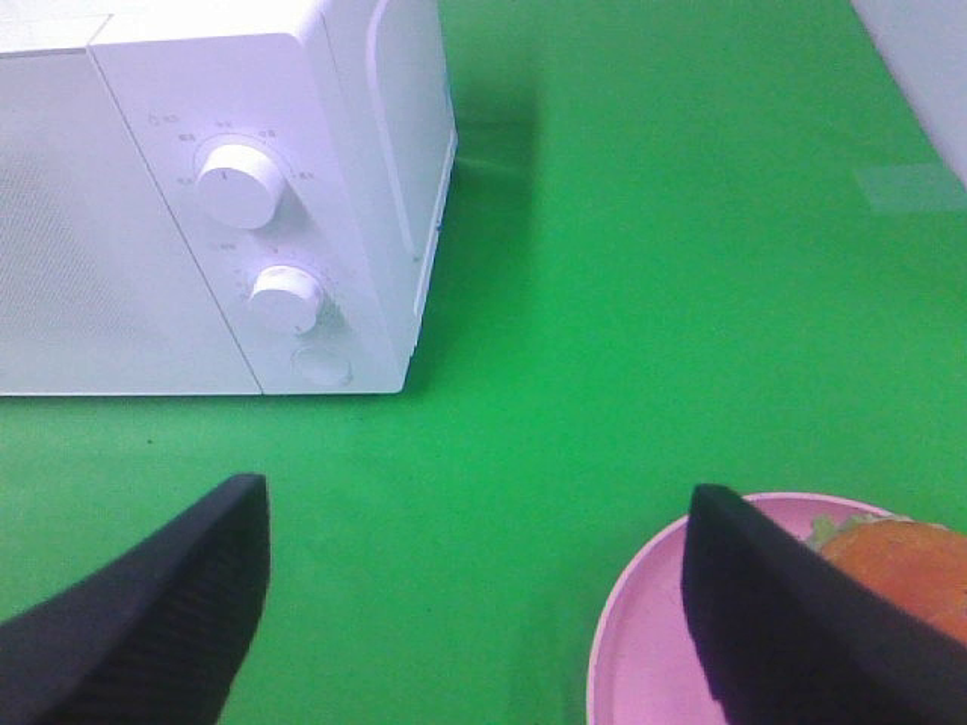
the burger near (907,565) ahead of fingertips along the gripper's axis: 12.2 cm
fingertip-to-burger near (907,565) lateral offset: Right by 15.4 cm
